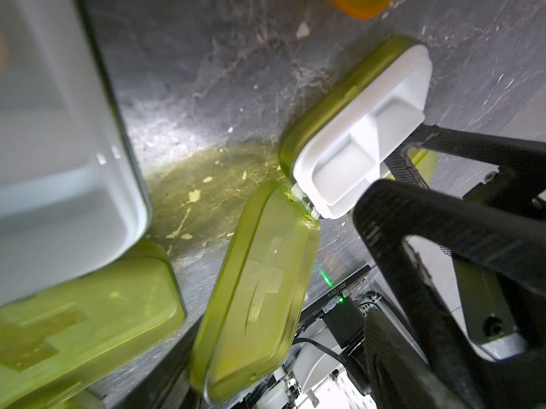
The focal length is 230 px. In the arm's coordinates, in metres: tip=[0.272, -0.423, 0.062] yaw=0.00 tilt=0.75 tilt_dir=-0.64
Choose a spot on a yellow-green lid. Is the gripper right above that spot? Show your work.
Yellow-green lid: pixel (43, 345)
Spot straight below the gripper: (239, 243)
Offset right in the image ~ -0.075 m
Offset up in the image ~ 0.013 m, after correcting for the viewing angle (in raw pixels, the point is below the landing spot)
Image right, in the arm's axes = (cos(yaw), sin(yaw)) = (cos(0.00), sin(0.00)) = (1.000, 0.000)
Image up, in the arm's axes = (-sin(yaw), cos(yaw)) = (0.000, 1.000)
Move = offset right * image right + offset up * image up = -0.075 * (1.000, 0.000) + 0.013 * (0.000, 1.000) = (-0.075, 0.013) m
Goal = tip + move = (0.272, -0.423) + (-0.075, 0.013) = (0.197, -0.410) m
Length of the move = sqrt((-0.075)**2 + 0.013**2) = 0.076 m
Lined up (within 0.02 m)? 0.076 >= 0.02, so no
